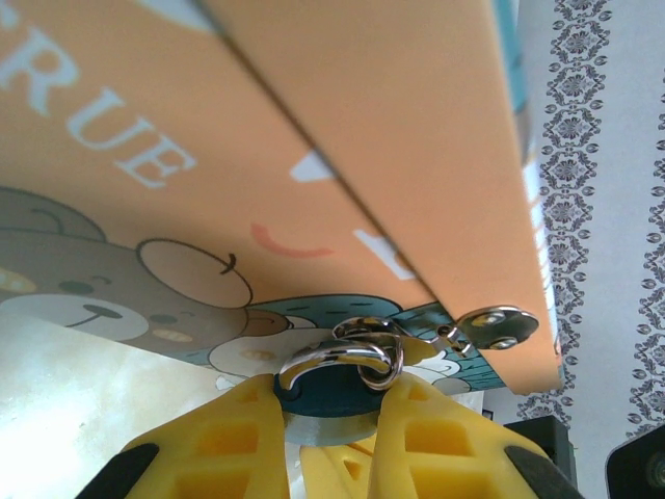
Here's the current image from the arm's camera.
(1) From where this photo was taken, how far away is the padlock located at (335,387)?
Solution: Approximately 3.2 inches
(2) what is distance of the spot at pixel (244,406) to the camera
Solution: Approximately 3.0 inches
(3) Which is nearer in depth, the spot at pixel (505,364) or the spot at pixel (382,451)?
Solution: The spot at pixel (382,451)
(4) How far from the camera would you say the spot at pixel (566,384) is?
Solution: Approximately 22.7 inches
